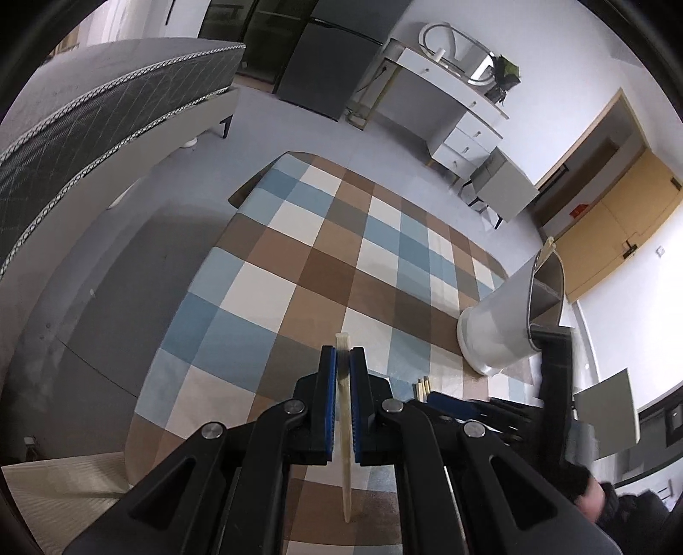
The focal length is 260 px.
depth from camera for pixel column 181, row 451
about 2 inches
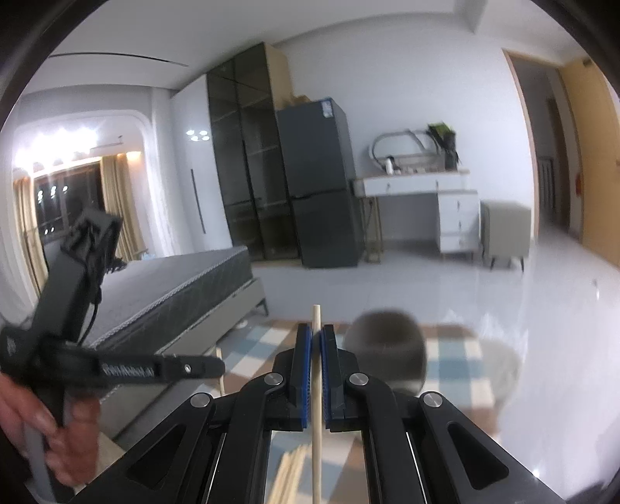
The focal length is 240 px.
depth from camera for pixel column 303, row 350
about 4 inches
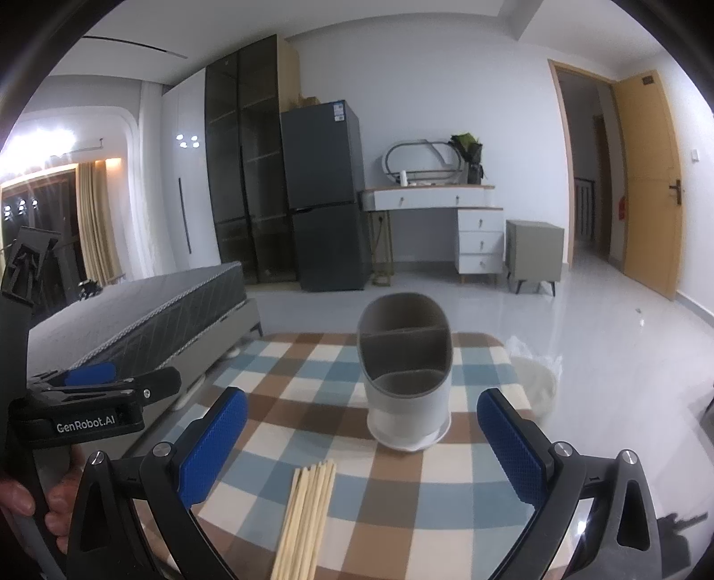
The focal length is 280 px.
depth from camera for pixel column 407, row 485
about 11 inches
